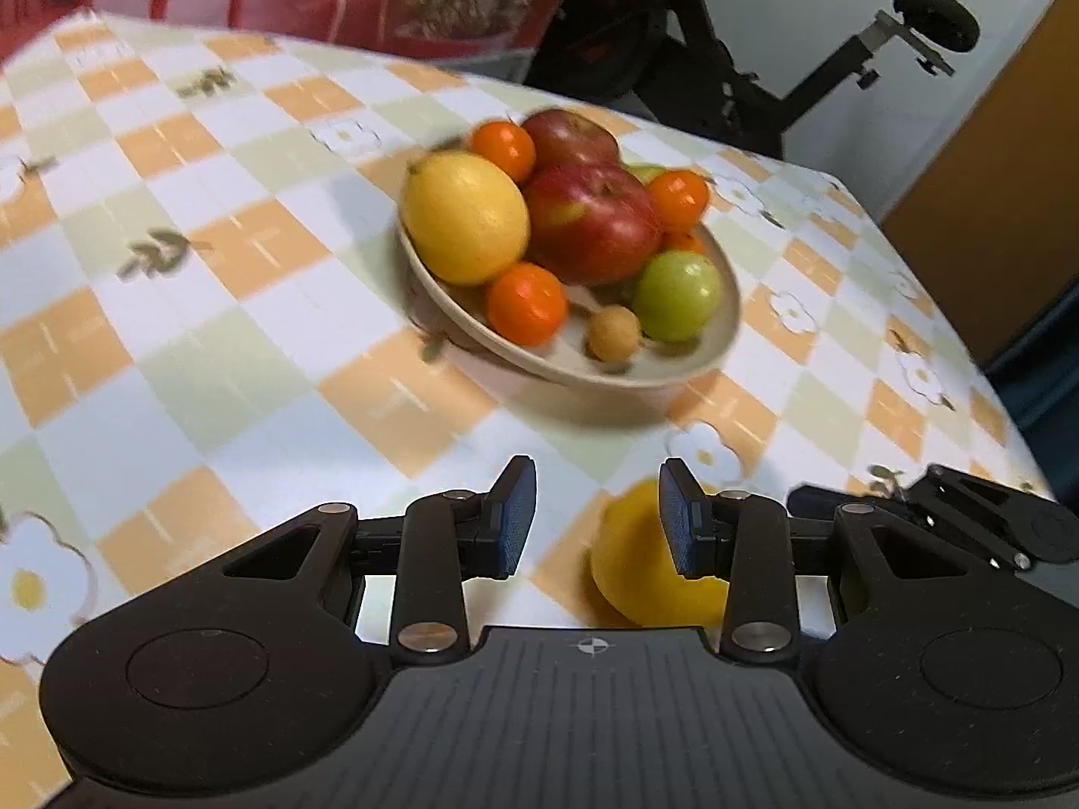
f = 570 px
Query: Going by the photo, to move the small orange located at [528, 305] to where the beige plate located at [712, 346] is, would you go right or left?
Result: right
Query: If the exercise bike located at [607, 45] were pushed to the lemon located at [464, 216], would it move closer to the viewer or farther from the viewer?
Result: closer
Query: To get to the lemon located at [464, 216] in this view, which way must the beige plate located at [712, 346] slide, left or right?
Result: left
Query: From what you can see, is the lemon located at [464, 216] too wide to fit between fingers opened to 0.1 metres? Yes or no?
Result: no
Query: which way does the lemon located at [464, 216] move in the image to get to the exercise bike located at [607, 45], up or down?
Result: up
Query: To be at the beige plate located at [712, 346], must the exercise bike located at [607, 45] go farther from the camera or closer to it?
Result: closer
Query: to bring the small orange located at [528, 305] to the exercise bike located at [607, 45], closer to camera or farther from camera?
Result: farther
